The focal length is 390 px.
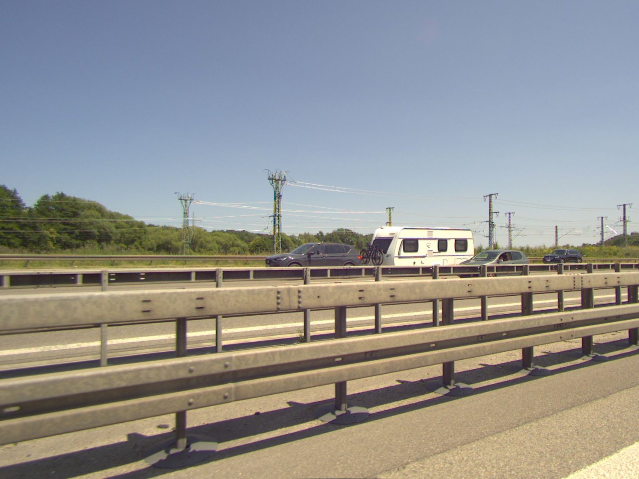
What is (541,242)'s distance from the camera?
191 ft

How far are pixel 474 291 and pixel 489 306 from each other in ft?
21.3

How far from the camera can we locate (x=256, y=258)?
103 feet

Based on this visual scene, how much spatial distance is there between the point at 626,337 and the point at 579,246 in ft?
189

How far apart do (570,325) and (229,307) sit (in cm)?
402

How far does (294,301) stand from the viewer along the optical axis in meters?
3.08

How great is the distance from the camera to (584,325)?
459 centimetres

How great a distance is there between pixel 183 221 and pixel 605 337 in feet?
235

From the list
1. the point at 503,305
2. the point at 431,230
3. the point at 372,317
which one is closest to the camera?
the point at 372,317

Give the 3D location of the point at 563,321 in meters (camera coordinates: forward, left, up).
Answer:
(4.55, -2.92, -0.94)

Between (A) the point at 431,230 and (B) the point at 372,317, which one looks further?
(A) the point at 431,230

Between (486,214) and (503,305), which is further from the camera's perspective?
(486,214)

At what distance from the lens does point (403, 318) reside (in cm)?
819

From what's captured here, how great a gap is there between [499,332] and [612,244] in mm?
70438

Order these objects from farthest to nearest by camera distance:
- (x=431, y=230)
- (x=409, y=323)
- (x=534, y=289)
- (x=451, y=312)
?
(x=431, y=230) > (x=451, y=312) > (x=409, y=323) > (x=534, y=289)

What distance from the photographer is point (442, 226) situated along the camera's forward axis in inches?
835

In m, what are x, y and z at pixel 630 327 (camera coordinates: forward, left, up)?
(5.79, -4.79, -1.30)

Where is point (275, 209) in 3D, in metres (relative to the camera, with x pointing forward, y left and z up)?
(52.74, 5.79, 3.80)

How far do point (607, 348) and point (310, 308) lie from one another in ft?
16.7

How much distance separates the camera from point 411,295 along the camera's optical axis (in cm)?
364

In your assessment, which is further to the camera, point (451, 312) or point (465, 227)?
point (465, 227)

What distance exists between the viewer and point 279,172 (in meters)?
53.1

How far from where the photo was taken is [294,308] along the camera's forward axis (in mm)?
3100
